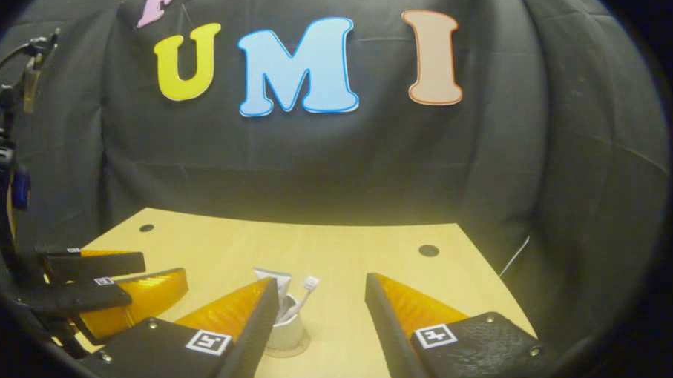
(1) Please determine how far apart point x=381, y=295 and point x=371, y=52 are. Give it in cm. Tell me briefly.
Solution: About 60.8 centimeters.
(2) In this picture, how far from the camera is point x=219, y=160? Give it in cm. Tell me briefly.
Solution: Somewhere near 71.1 centimeters.
(3) Report the point-to-point distance between point x=219, y=160 and point x=340, y=28. Give it in cm. Tell me briefly.
Solution: 59.1 centimeters or so.
(4) Kindly provide the distance between point x=329, y=44 and point x=120, y=219. Give it in cm. Tell me briefly.
Solution: Around 104.2 centimeters.
